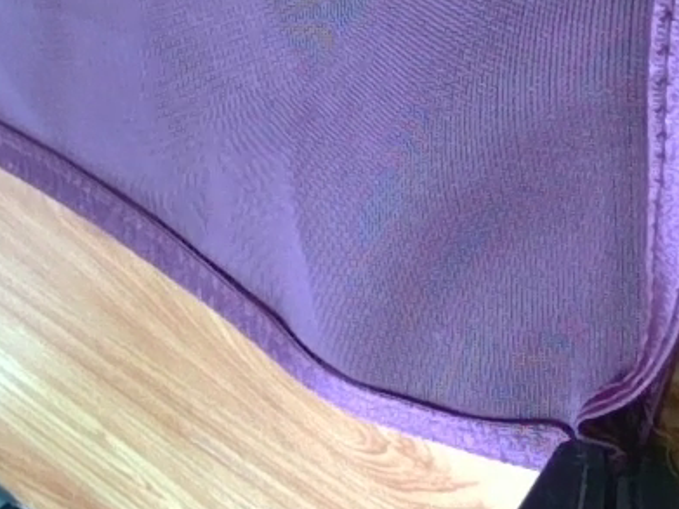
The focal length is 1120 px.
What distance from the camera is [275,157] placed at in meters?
0.177

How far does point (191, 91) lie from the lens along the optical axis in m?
0.187

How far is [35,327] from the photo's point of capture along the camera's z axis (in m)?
0.304

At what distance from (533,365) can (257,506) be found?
0.404 ft

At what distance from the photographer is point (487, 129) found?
0.135 meters

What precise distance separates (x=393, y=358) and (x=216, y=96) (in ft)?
0.158

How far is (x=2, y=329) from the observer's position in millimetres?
325

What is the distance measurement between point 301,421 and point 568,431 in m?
0.078

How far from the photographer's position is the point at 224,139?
0.187 metres

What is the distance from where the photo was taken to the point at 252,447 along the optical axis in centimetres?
24.4

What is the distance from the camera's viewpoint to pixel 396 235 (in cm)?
16.1

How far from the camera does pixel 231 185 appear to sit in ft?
0.630

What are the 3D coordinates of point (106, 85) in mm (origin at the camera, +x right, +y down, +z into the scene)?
(-37, -28, 207)

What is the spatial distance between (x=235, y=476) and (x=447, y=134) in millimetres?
140

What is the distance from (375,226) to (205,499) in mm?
139

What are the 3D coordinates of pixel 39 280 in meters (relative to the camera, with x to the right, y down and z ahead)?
(-0.067, 0.007, 0.284)

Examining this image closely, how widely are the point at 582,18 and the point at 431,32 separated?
0.078ft

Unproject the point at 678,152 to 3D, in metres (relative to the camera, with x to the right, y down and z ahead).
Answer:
(0.035, -0.011, 0.112)
